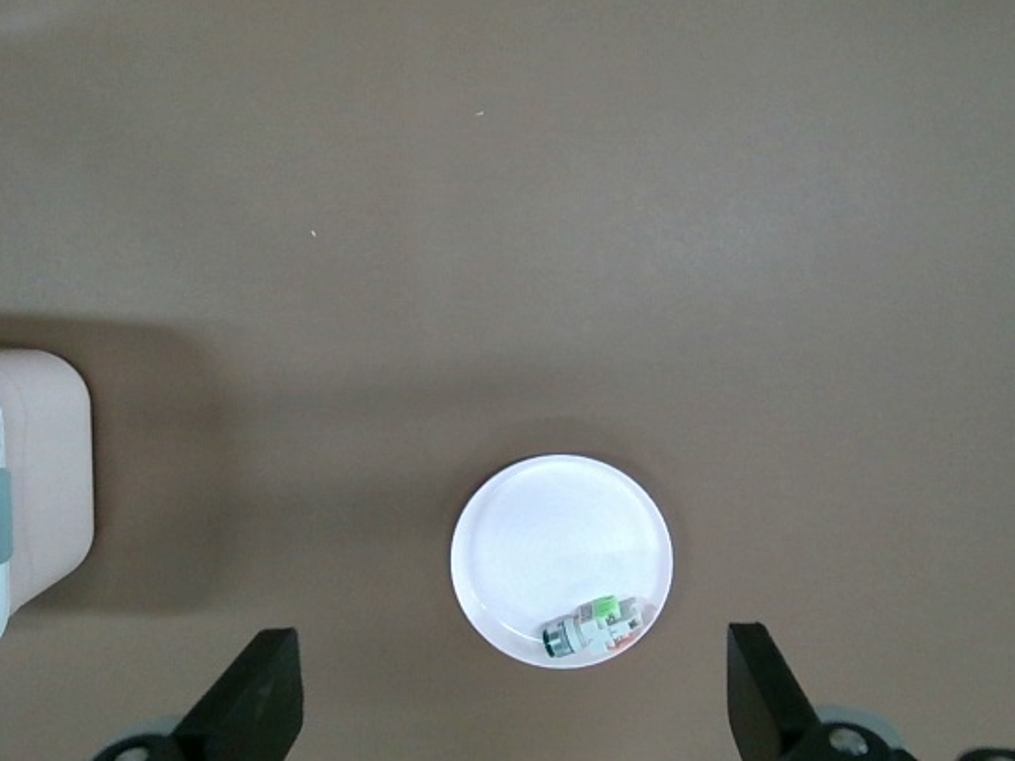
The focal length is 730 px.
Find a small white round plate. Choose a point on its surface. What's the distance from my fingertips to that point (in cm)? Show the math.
Where the fingertips would meet: at (514, 639), depth ~ 16.4 cm
Small white round plate: at (521, 525), depth ~ 61.2 cm
Forward = object depth - fingertip depth = 61.2 - 16.4 = 44.8 cm
Right of the fingertips ~ -2.4 cm
Down from the fingertips ~ 6.7 cm
Total distance = sqrt(forward**2 + right**2 + down**2) = sqrt(44.8**2 + (-2.4)**2 + 6.7**2) = 45.4 cm
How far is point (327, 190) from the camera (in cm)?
58.9
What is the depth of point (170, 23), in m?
0.578
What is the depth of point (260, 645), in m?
0.141
